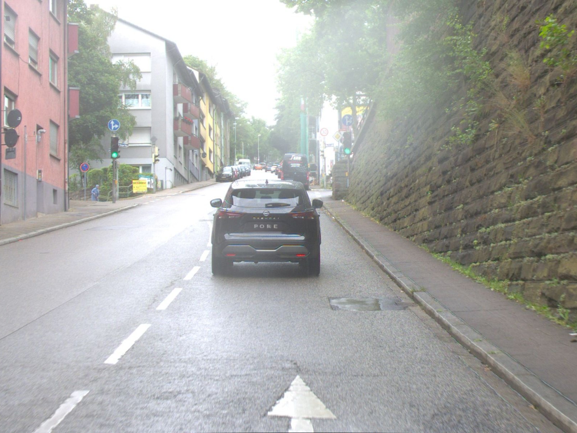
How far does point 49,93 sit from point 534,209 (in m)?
32.3

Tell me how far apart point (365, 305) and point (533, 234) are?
2.37 m

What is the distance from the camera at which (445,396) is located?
9227mm

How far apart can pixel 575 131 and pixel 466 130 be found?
22.7 feet

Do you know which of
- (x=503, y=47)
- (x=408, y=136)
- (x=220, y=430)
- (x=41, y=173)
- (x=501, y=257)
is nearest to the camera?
(x=220, y=430)

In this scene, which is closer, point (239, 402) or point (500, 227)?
point (239, 402)

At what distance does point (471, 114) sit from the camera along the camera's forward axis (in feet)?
74.8

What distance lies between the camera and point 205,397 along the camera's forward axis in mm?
9163

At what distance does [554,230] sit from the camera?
48.0 feet

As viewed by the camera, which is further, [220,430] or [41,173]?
[41,173]

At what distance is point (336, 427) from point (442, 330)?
584 cm

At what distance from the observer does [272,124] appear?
64.3 ft

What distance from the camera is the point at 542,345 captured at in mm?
11515

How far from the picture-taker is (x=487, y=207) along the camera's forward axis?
19.9 metres

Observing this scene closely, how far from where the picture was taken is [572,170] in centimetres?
1436

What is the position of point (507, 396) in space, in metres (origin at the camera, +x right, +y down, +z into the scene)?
(1.65, 1.35, 9.34)

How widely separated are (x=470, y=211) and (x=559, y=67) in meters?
7.34

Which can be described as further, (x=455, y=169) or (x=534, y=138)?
(x=455, y=169)

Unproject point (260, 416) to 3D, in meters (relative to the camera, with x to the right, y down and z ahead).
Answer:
(-0.19, 1.35, 8.37)

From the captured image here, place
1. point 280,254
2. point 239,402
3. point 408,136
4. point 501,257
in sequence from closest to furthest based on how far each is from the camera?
point 239,402
point 501,257
point 280,254
point 408,136

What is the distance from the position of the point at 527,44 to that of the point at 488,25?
5.13m

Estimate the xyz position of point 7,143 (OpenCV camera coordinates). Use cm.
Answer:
(-868, -222, 3819)

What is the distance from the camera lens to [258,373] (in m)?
10.4
